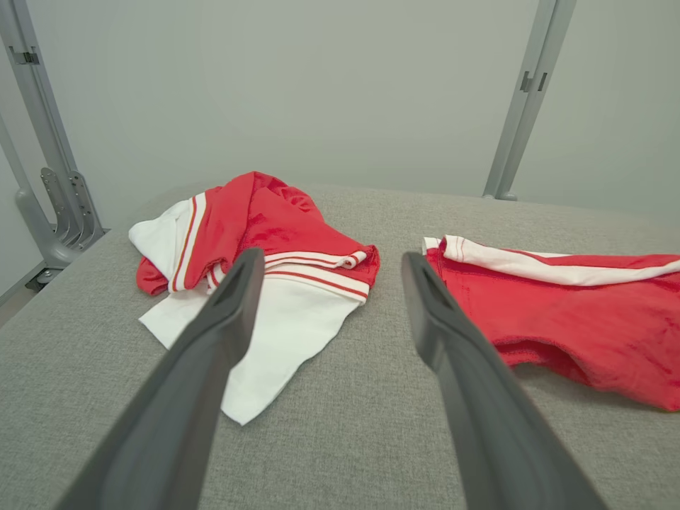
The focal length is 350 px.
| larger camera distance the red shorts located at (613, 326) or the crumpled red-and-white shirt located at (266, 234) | the crumpled red-and-white shirt |
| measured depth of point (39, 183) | 690 mm |
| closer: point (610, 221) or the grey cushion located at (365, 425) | the grey cushion located at (365, 425) |
